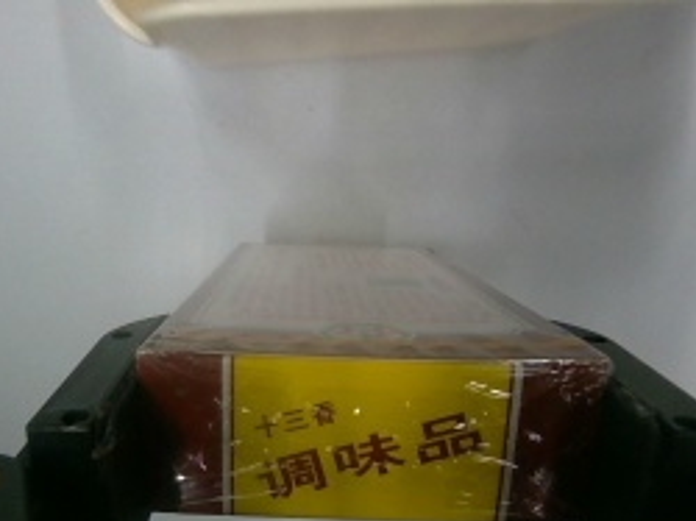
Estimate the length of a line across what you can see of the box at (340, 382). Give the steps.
Physical span ≈ 5.8 cm
Endpoints: (139, 376), (601, 391)
Span in the image = √((601 − 139)² + (391 − 376)²) = 462 px
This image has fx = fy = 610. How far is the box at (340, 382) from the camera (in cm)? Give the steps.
Depth = focal length × physical span / span in the image = 610 × 5.8 / 462 = 7.7 cm
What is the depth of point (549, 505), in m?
0.079
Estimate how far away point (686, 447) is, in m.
0.067
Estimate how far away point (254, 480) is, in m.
0.078
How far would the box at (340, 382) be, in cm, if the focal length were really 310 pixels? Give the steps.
Depth = focal length × physical span / span in the image = 310 × 5.8 / 462 = 3.9 cm
